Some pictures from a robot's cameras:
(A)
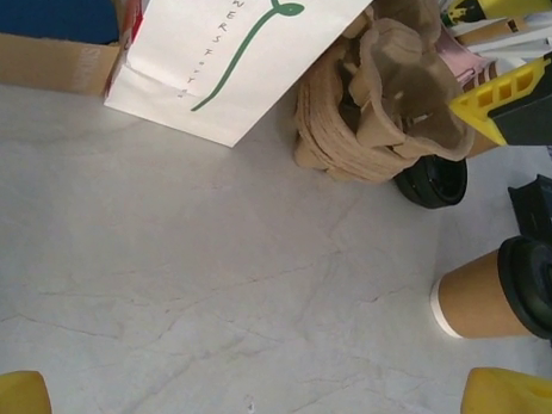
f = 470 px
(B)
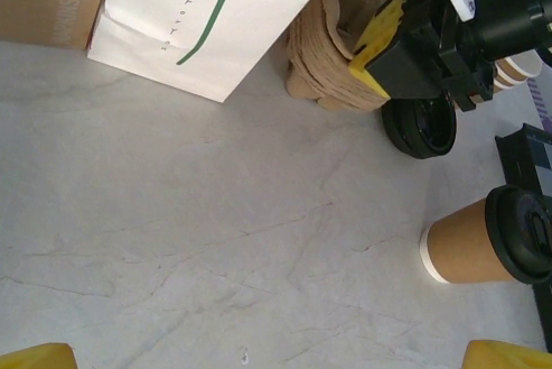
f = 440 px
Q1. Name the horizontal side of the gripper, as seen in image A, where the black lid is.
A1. Right.

